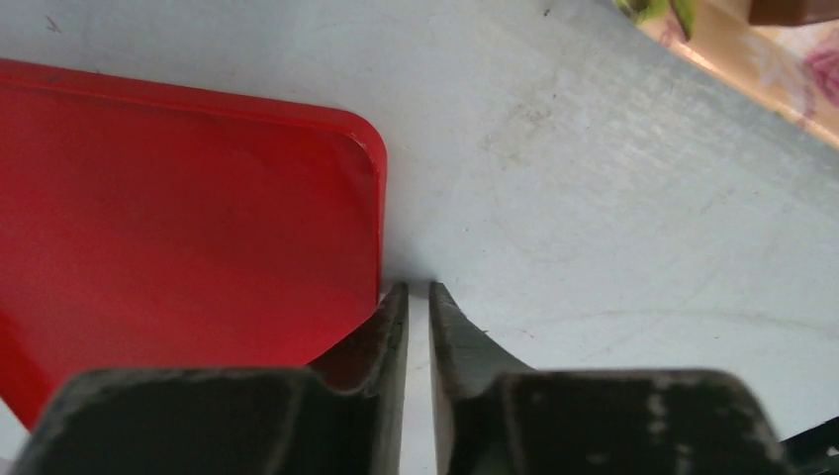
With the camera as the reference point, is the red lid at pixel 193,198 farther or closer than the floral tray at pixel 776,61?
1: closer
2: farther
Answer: 2
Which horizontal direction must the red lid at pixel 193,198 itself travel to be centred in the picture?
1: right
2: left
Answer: 1
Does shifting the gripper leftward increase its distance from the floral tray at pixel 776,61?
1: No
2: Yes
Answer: 2
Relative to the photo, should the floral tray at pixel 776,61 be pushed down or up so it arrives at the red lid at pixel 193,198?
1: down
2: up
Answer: 1
